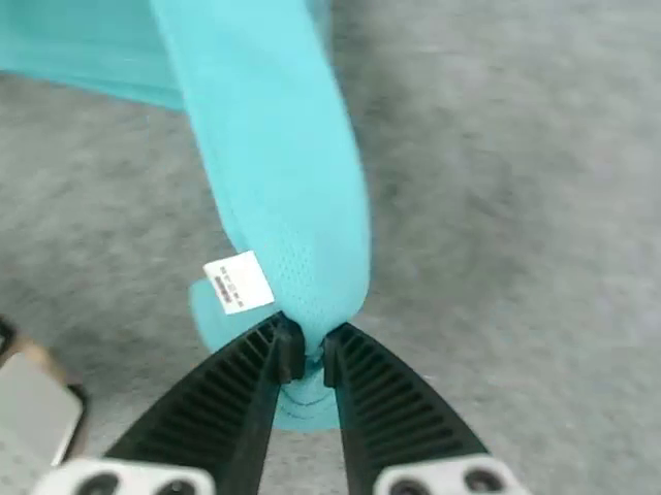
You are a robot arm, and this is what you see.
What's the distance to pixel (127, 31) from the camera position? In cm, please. 19.6
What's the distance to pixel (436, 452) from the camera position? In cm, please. 8.3
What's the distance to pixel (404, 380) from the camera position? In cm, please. 10.3
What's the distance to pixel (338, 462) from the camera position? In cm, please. 31.4
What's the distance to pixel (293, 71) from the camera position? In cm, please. 13.1
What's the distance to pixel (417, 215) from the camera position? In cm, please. 27.2
